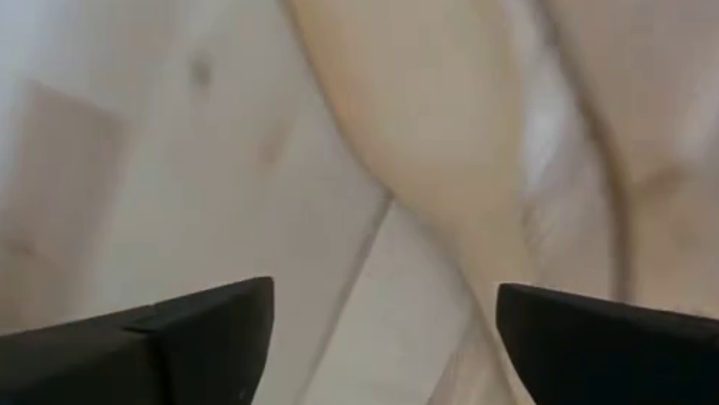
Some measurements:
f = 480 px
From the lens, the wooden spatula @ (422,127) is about 6.5 inches away.
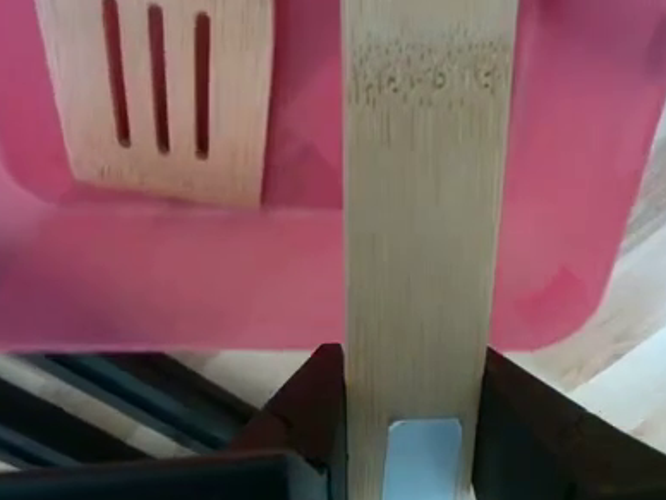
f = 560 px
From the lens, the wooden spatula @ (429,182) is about 3.0 inches away.
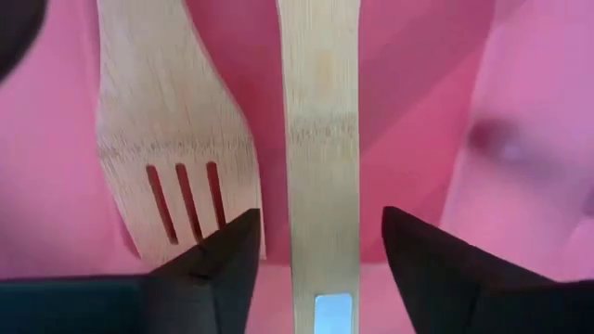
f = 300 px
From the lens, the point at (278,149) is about 5.6 inches away.
